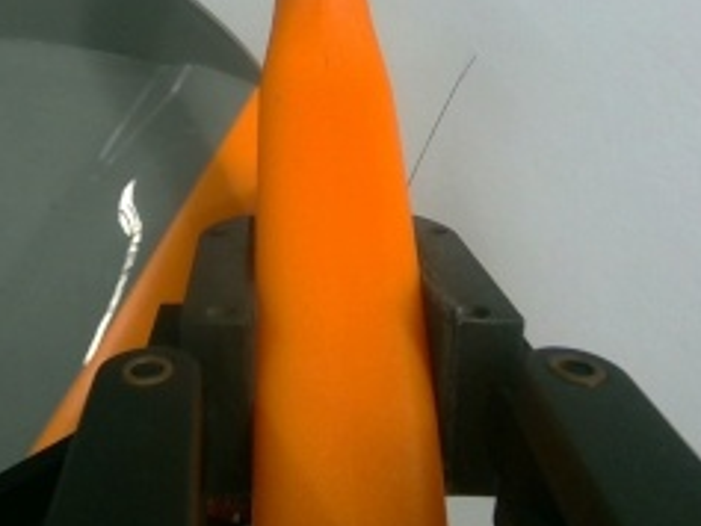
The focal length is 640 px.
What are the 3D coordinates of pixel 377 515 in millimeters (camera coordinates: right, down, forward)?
(3, 28, 74)

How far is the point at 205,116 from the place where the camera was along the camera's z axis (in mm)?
171

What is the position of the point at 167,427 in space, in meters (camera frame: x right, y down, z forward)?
(-0.018, 0.016, 0.062)

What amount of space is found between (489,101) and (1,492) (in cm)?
17.3

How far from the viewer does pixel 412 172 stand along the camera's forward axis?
0.590 ft

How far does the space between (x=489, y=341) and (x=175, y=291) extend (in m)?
0.085

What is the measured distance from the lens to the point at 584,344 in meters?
0.171

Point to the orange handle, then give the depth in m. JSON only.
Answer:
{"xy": [332, 323], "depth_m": 0.085}

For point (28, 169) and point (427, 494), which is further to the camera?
point (28, 169)

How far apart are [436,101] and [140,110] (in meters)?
0.086

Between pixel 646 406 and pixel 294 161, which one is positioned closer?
pixel 646 406

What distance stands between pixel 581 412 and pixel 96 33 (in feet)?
0.532

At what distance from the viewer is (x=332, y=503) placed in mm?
75

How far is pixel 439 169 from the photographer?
18.3cm

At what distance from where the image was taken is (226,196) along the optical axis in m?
0.160

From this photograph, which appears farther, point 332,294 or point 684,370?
point 684,370

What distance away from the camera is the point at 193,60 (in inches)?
7.01

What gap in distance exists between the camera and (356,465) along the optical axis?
0.251 feet
